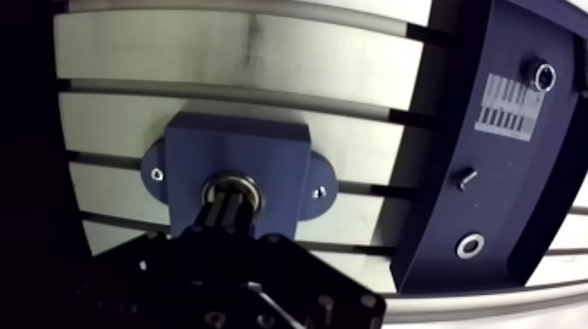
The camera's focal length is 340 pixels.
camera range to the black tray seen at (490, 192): 20.3 centimetres
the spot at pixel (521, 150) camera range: 18.6 centimetres
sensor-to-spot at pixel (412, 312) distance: 27.4 centimetres
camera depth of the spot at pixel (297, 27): 16.0 centimetres
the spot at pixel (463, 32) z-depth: 15.0 centimetres
